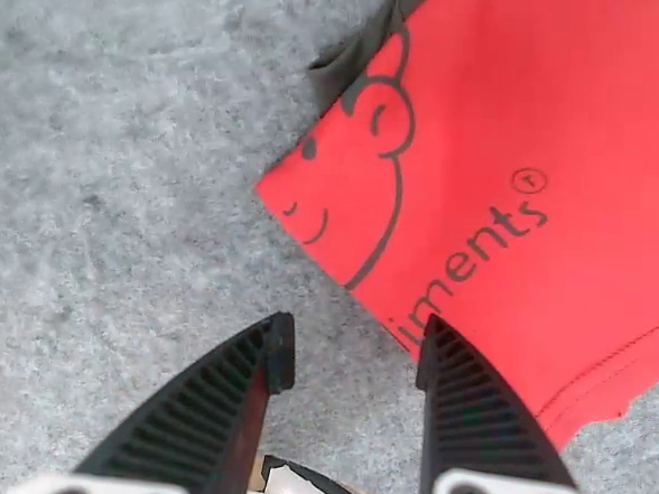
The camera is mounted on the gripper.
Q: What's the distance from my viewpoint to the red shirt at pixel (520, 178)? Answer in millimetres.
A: It's roughly 175 millimetres from the lens.
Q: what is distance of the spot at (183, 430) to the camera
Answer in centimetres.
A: It's roughly 8.9 centimetres from the lens.
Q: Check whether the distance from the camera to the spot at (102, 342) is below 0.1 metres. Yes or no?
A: No
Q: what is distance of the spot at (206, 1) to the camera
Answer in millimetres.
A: The depth is 190 millimetres.
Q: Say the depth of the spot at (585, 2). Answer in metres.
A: Roughly 0.145 metres.
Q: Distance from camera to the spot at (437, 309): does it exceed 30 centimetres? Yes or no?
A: No
